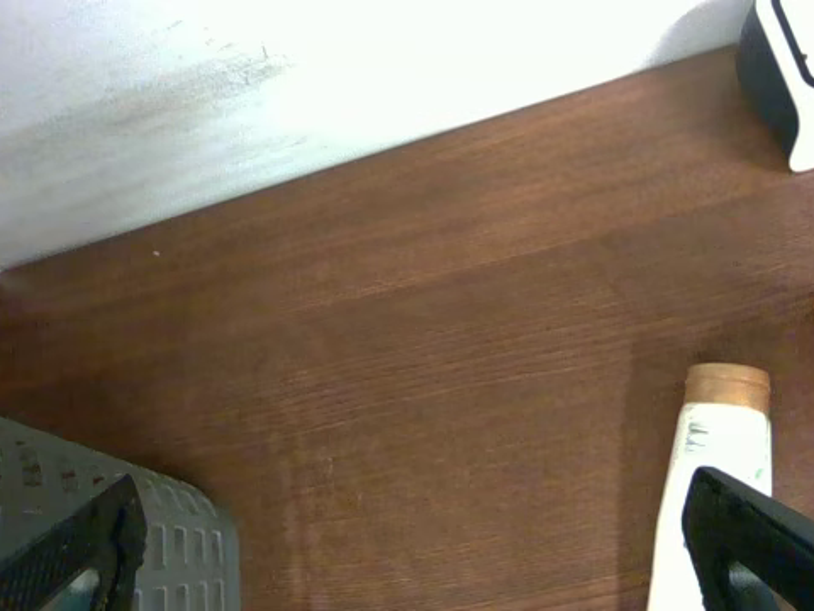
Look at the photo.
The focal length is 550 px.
Q1. Is the white tube less than 0.2 m away from the gripper tips or not? Answer in JSON.
A1. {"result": false}

Q2. Where does the grey basket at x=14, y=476 sit laterally compared with the fingertips in m? Answer in JSON. Positive means right.
A2. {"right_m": -0.171}

